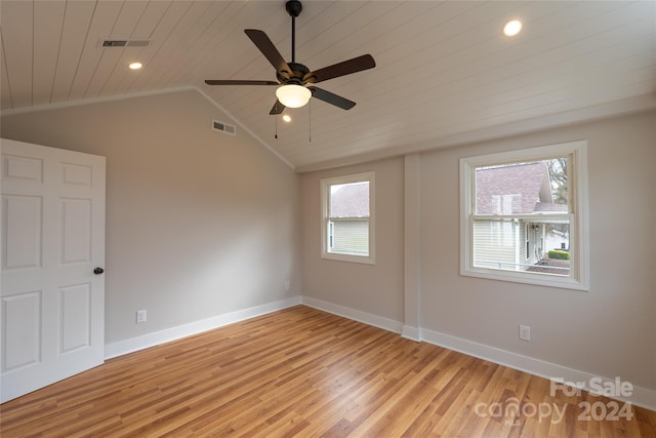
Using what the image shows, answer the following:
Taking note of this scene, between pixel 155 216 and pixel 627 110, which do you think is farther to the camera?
pixel 155 216

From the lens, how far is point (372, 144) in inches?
151

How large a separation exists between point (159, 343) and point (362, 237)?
2996 mm

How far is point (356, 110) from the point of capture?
127 inches

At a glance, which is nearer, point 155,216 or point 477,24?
point 477,24

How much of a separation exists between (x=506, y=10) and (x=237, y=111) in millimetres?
3216

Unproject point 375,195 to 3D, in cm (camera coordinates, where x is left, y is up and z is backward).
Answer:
(-69, 34, -415)

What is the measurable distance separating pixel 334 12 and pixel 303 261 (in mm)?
3850

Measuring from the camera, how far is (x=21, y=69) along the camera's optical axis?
2037 millimetres

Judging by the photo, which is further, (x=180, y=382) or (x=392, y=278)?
(x=392, y=278)

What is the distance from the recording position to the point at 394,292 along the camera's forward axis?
12.9ft

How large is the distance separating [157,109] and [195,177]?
2.95ft

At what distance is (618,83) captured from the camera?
224 centimetres

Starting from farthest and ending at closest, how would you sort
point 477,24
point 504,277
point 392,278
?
point 392,278
point 504,277
point 477,24

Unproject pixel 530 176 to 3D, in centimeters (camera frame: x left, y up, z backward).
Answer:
(-209, 43, -294)

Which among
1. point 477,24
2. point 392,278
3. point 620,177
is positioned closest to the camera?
point 477,24

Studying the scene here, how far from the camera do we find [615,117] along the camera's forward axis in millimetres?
2451

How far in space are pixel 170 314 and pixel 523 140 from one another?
4480 mm

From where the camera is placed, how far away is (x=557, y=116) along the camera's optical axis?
263cm

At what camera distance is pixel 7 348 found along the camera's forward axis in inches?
91.6

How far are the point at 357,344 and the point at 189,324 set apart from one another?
2181 mm

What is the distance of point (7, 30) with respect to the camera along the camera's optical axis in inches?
63.9

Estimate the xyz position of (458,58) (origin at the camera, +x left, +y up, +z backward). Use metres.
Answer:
(-1.07, 1.31, -2.33)
